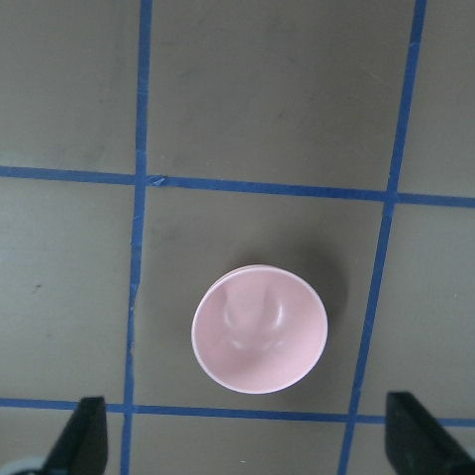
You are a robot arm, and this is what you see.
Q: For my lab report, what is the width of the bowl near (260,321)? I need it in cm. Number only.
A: 11.6
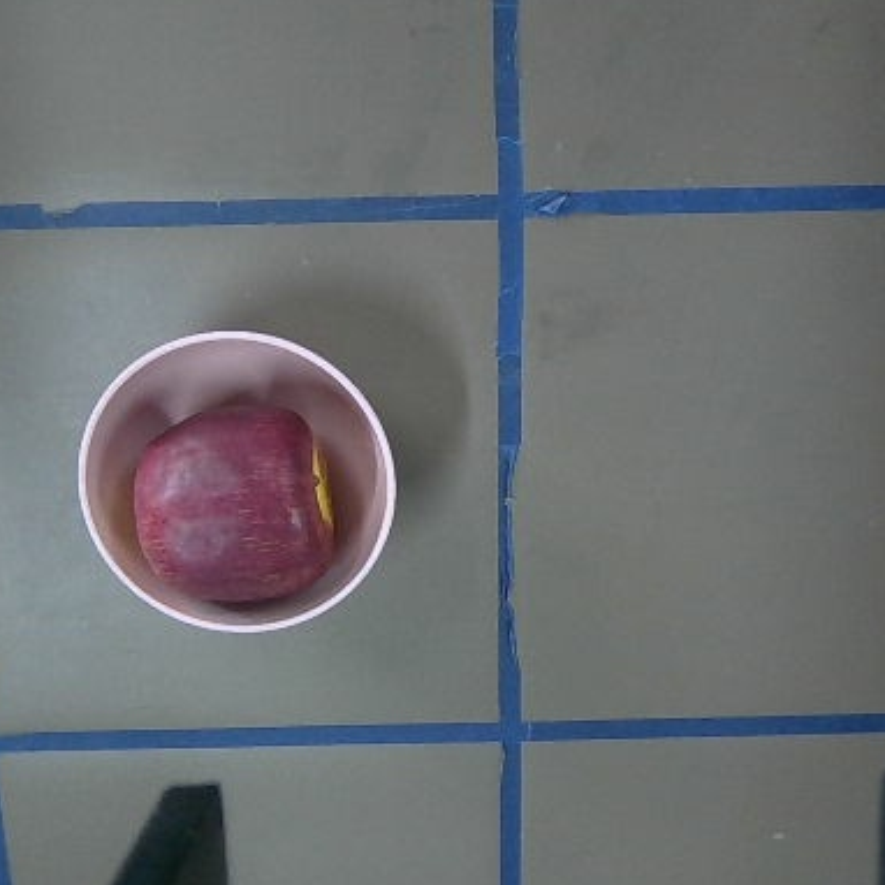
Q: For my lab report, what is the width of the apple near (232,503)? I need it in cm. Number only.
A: 7.1
